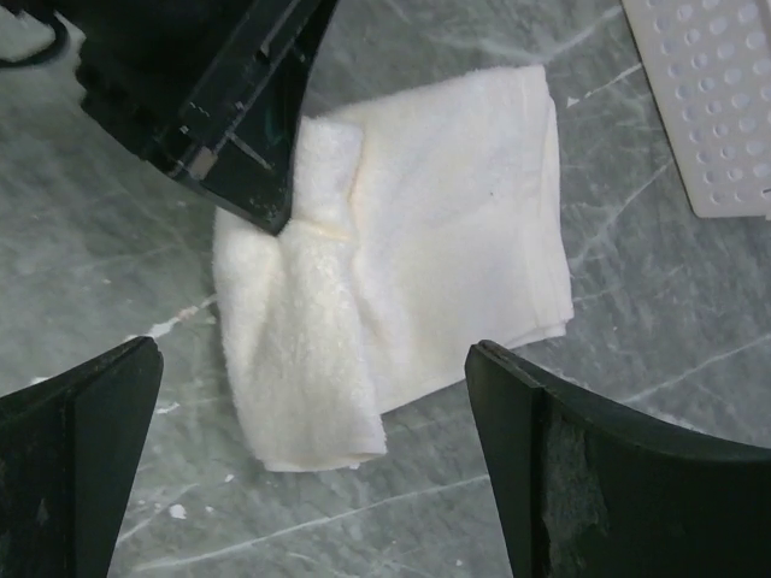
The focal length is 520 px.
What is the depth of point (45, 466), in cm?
9.1
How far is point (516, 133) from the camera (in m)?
0.277
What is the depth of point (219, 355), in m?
0.263
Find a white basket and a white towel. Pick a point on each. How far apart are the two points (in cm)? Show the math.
White basket: at (736, 53), depth ~ 29.4 cm
White towel: at (413, 265), depth ~ 27.7 cm
Difference across the image ~ 22.3 cm
Depth difference = 29.4 - 27.7 = 1.7 cm
Distance = sqrt(difference across the image**2 + depth difference**2) = sqrt(22.3**2 + 1.7**2) = 22.4 cm
